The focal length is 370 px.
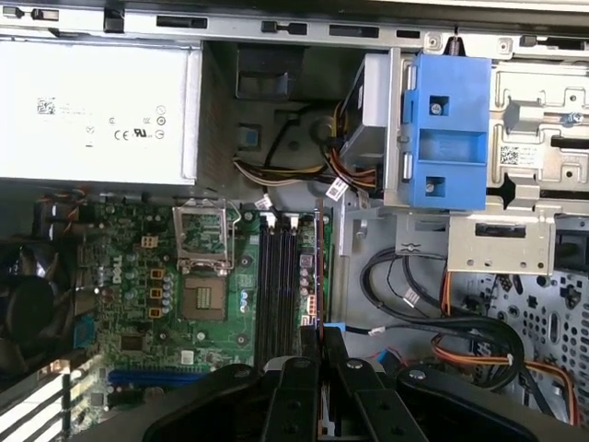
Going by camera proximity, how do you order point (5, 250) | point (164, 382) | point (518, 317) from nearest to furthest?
point (5, 250), point (518, 317), point (164, 382)

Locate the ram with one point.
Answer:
[321, 277]

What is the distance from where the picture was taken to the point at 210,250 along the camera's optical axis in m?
0.344

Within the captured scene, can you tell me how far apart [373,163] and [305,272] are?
0.115 meters

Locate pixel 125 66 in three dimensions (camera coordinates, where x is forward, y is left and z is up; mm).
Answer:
(201, 95, 89)

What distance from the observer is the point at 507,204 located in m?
0.201

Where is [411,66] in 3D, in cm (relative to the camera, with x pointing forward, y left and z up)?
(19.8, -6.4, 8.7)

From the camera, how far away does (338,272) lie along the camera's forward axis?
0.356 m

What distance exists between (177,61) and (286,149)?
164 mm

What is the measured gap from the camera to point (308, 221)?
34.5 centimetres

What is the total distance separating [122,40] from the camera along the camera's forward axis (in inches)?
7.86

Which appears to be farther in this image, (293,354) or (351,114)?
(293,354)

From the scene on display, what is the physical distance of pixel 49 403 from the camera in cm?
32.2

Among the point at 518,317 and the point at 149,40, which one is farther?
the point at 518,317

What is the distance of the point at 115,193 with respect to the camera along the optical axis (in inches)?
13.87

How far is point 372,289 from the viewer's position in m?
0.363

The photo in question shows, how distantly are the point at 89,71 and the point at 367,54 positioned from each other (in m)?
0.156

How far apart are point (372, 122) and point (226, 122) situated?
13.1cm
